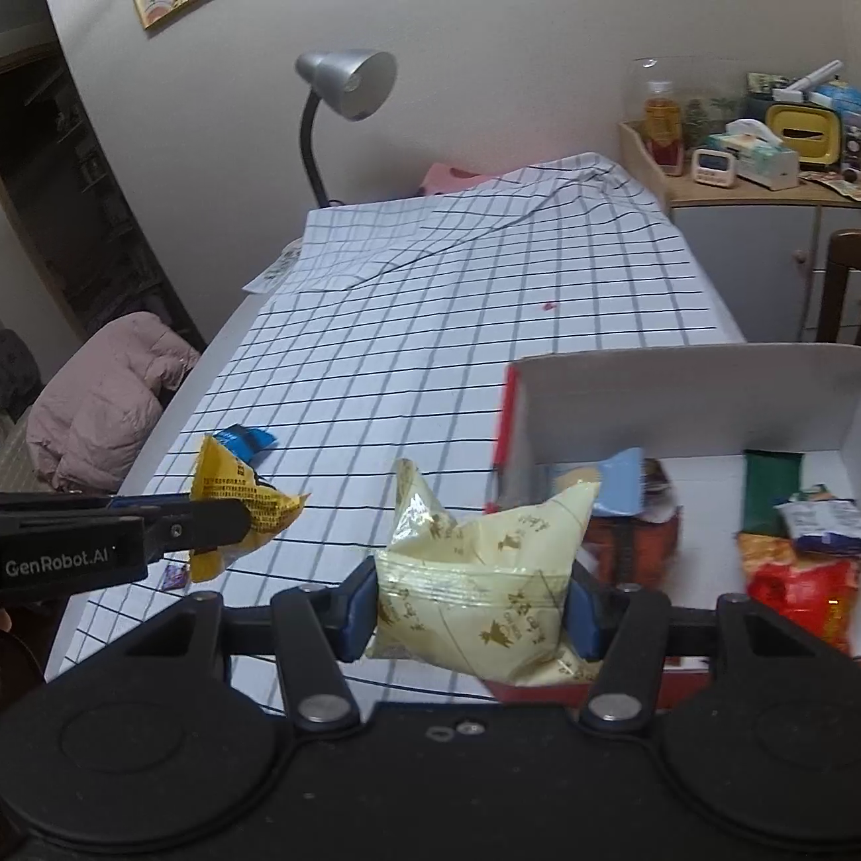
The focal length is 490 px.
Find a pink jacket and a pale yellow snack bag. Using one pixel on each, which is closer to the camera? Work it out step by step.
Pink jacket: at (90, 422), depth ≈ 90.6 cm
Pale yellow snack bag: at (473, 596), depth ≈ 11.7 cm
Comparison: 11.7 < 90.6
Closer to the camera: pale yellow snack bag
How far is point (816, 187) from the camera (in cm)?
64.9
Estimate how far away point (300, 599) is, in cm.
9.0
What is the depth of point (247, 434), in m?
0.50
